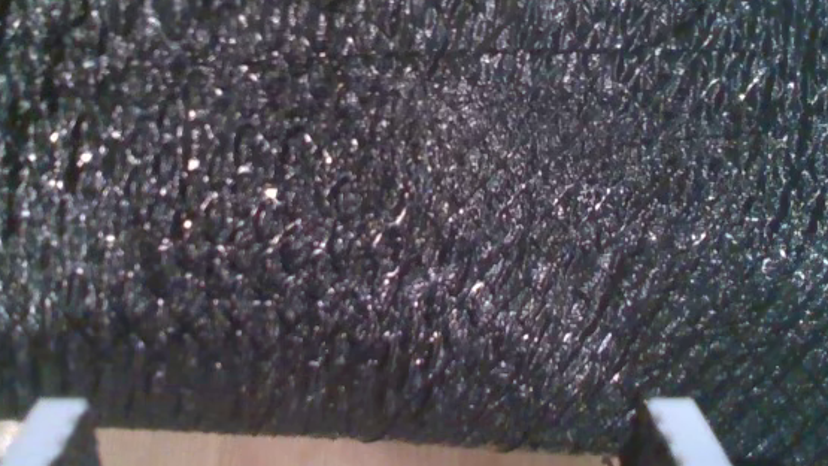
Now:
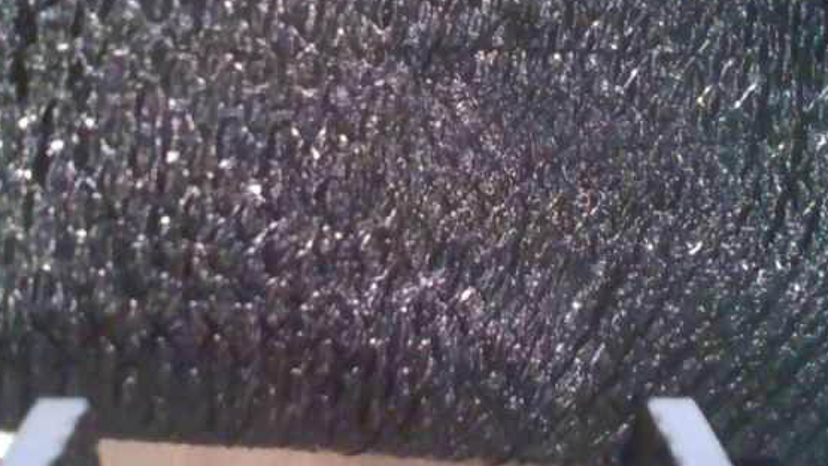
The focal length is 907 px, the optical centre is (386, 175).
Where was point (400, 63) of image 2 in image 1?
[407, 69]
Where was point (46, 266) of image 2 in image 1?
[79, 269]
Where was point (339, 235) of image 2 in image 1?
[352, 234]
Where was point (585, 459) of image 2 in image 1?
[595, 444]
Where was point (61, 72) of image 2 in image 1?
[88, 88]
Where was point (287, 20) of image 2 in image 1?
[298, 31]
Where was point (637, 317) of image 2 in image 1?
[643, 307]
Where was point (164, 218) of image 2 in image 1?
[187, 222]
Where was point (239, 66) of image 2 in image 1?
[254, 77]
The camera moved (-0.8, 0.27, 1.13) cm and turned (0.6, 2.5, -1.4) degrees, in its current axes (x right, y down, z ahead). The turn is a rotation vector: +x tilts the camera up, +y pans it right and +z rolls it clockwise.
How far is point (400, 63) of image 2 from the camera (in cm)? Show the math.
In image 1: (407, 69)
Lens distortion: small
With the camera's turn undone = (407, 69) rotated by (-0.6, -2.5, 1.4) degrees = (370, 79)
Parallax in x = 370 - 400 = -30 px
Pixels from centre = 370 - 386 = -16 px
Depth = (focal length * move right - pixels from centre * move ahead) / parallax = (907 * (-0.8) - (-16) * 1.13) / (-30) = (-725.6 - (-18.08)) / (-30) = -707.52 / (-30) = 23.6 cm
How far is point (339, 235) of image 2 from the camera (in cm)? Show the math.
In image 1: (352, 234)
Lens distortion: small
With the camera's turn undone = (352, 234) rotated by (-0.6, -2.5, 1.4) degrees = (311, 242)
Parallax in x = 311 - 339 = -28 px
Pixels from centre = 311 - 386 = -75 px
Depth = (focal length * move right - pixels from centre * move ahead) / parallax = (907 * (-0.8) - (-75) * 1.13) / (-28) = (-725.6 - (-84.75)) / (-28) = -640.85 / (-28) = 22.9 cm
